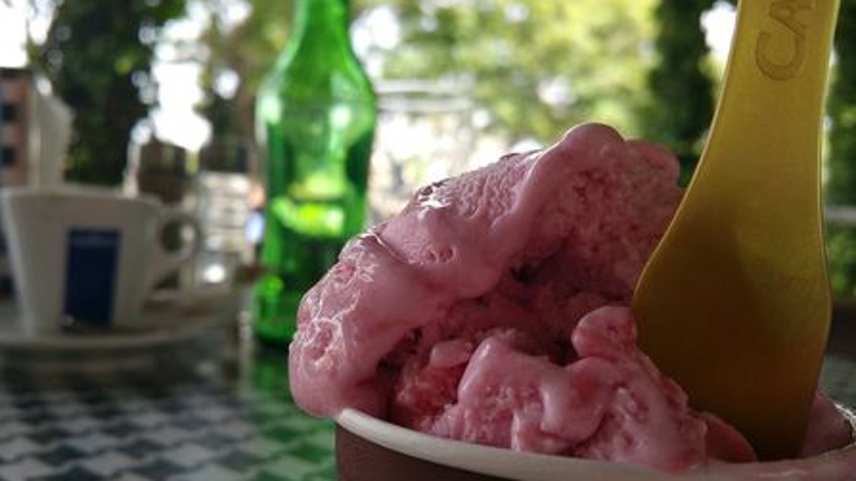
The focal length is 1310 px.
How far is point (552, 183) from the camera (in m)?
0.340
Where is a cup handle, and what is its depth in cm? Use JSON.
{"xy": [179, 253], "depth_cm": 66.7}
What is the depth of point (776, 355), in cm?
32.4
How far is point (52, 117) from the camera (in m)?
0.669
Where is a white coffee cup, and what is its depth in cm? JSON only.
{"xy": [87, 253], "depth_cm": 56.8}
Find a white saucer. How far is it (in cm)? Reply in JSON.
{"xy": [67, 340], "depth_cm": 53.5}
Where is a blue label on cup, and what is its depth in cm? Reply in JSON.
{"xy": [90, 274], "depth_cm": 56.9}
